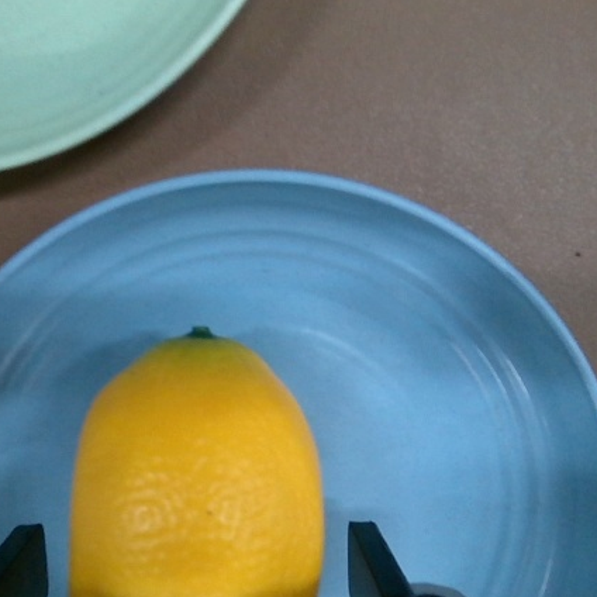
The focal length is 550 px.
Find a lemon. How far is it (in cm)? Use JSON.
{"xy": [196, 517], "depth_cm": 11.1}
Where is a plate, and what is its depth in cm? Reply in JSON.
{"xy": [449, 394], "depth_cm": 15.3}
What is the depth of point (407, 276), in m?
0.149
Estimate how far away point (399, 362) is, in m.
0.153
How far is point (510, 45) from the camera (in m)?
0.151
